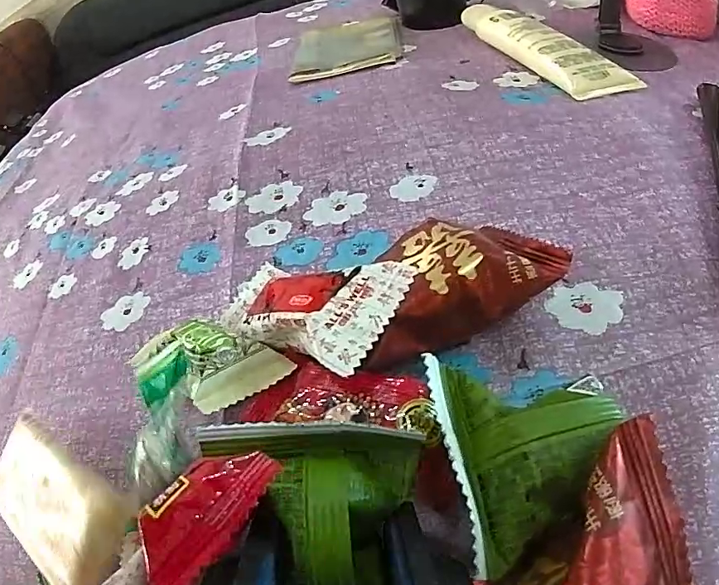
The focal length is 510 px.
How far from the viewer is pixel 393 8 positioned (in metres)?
0.41

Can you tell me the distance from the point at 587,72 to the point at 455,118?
3.38 inches

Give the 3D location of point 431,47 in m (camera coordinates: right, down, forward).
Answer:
(0.053, -0.184, 0.345)

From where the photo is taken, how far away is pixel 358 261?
198 millimetres

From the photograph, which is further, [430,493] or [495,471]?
[430,493]

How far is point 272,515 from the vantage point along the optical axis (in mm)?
99

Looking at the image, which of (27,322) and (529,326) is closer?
(529,326)

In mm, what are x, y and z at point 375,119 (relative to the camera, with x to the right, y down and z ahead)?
(10, -97, 273)

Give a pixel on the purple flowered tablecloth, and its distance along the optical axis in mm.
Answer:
(504,156), 224 mm

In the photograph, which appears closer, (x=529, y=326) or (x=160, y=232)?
(x=529, y=326)

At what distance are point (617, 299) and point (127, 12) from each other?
1597mm

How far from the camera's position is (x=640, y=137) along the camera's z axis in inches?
8.41

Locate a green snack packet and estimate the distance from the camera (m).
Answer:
[330,512], 0.096 m

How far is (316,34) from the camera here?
40.6 centimetres

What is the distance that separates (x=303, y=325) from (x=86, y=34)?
5.398 feet

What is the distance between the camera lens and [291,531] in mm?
96

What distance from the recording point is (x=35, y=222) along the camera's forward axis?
0.31 meters

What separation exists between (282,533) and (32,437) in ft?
0.37

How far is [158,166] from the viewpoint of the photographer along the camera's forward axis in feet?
1.00
